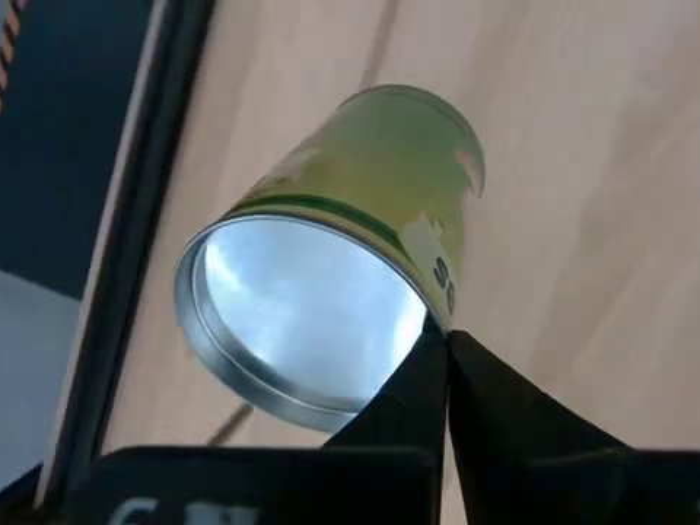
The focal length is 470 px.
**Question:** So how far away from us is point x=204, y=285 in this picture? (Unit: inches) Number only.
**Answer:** 4.7

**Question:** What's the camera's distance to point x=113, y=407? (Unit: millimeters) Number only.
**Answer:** 338

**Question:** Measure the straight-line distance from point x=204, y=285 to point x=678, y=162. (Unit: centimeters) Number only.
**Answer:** 23.9

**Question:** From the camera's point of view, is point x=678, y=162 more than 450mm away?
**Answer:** No

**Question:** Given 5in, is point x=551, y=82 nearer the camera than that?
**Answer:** No

